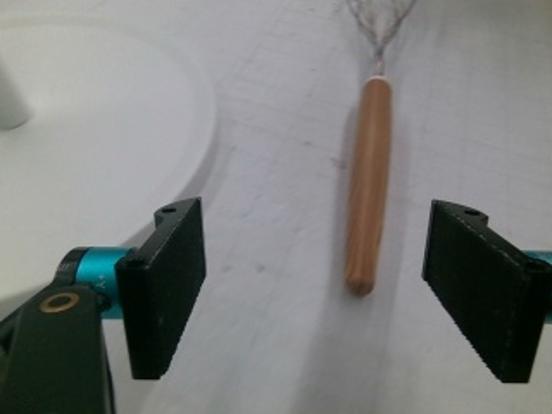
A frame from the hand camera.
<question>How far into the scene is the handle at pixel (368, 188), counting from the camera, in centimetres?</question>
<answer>16.9 cm.</answer>
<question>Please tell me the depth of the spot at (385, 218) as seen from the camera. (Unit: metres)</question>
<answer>That's 0.180 m.</answer>
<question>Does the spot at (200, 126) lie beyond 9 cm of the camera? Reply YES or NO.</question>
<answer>YES</answer>
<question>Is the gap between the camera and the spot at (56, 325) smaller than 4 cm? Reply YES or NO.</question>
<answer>NO</answer>
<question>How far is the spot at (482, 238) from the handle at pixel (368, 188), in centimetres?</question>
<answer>I get 9.0 cm.</answer>
